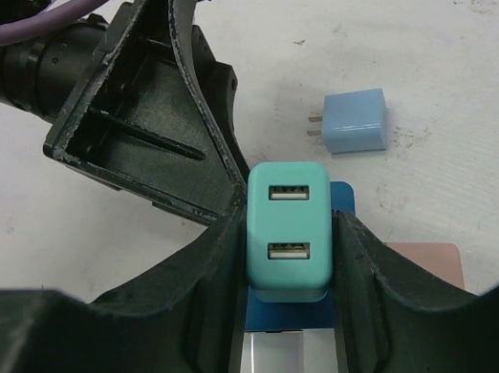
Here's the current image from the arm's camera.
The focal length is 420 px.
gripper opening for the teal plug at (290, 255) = 2.5 cm
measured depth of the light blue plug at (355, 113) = 29.1 cm
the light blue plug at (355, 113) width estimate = 4.4 cm
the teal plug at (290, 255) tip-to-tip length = 4.2 cm
